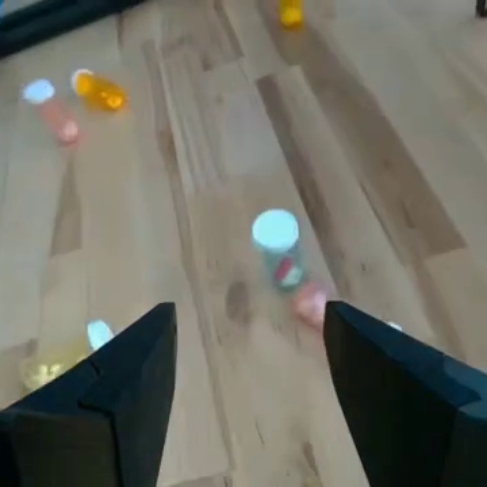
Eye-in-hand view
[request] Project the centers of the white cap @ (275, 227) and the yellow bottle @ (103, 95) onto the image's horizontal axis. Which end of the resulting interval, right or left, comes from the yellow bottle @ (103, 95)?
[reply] left
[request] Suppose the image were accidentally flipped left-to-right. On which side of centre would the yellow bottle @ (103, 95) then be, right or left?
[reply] right
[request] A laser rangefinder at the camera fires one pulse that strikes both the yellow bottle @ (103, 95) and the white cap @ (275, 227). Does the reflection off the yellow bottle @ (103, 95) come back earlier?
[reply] no
